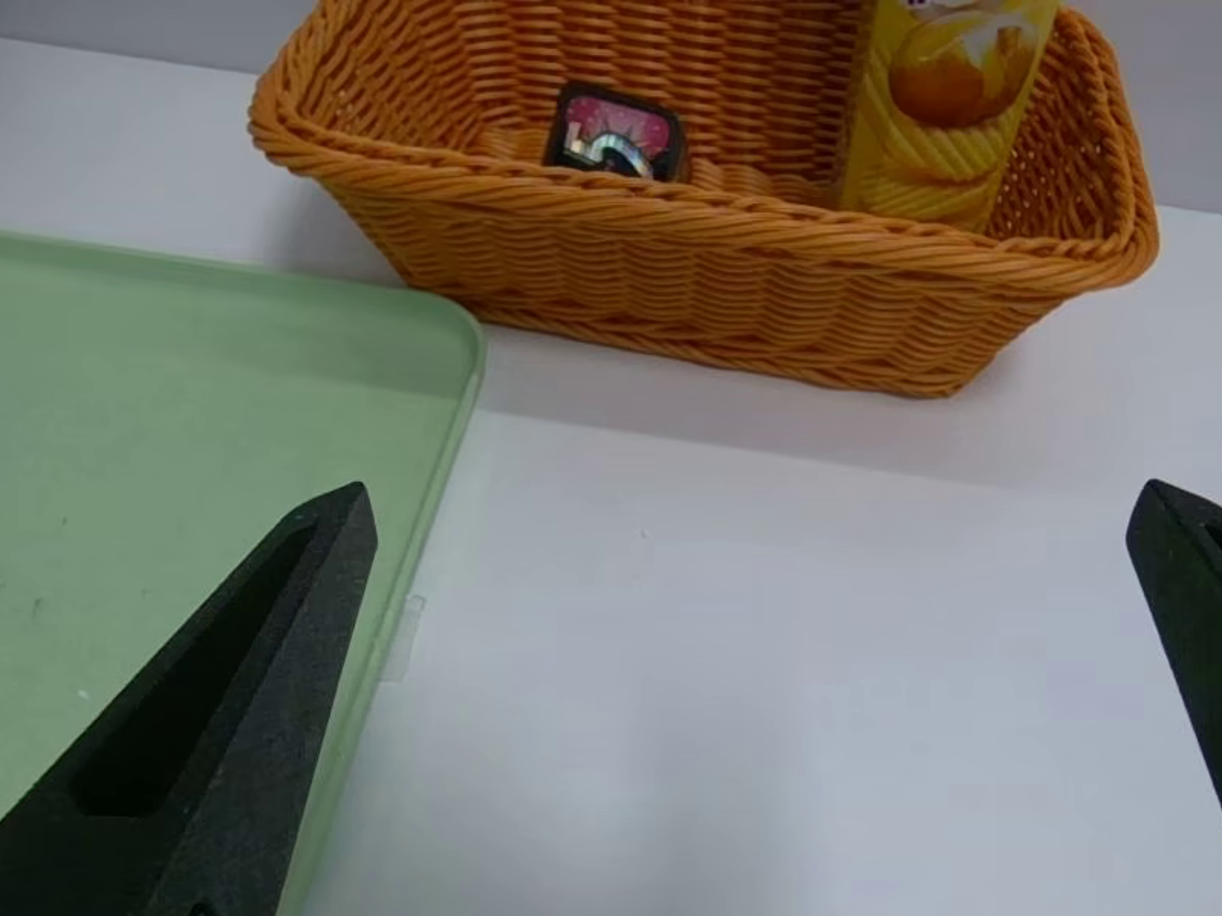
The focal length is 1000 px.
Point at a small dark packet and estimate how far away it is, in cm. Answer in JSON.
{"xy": [614, 132], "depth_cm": 31.9}
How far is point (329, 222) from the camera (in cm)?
42.2
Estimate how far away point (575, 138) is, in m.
0.320
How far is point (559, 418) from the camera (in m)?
0.361
